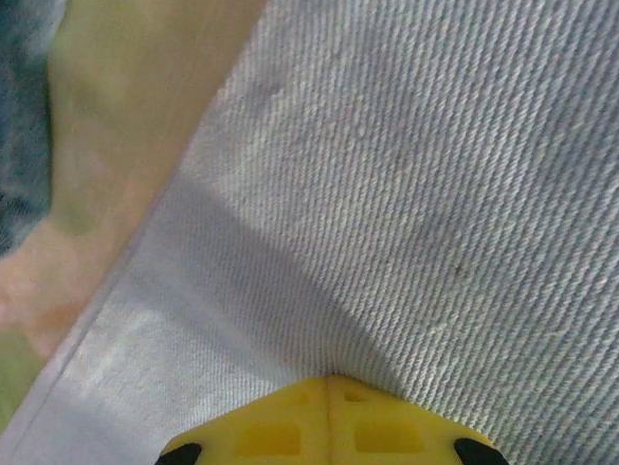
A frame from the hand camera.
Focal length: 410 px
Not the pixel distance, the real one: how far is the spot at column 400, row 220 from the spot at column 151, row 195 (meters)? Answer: 0.073
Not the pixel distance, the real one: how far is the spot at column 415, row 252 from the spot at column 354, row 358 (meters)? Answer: 0.028
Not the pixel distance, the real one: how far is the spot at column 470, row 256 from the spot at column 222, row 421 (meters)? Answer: 0.051
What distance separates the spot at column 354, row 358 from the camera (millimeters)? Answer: 87
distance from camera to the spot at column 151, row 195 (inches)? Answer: 4.5
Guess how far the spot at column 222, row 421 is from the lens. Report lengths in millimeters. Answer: 71
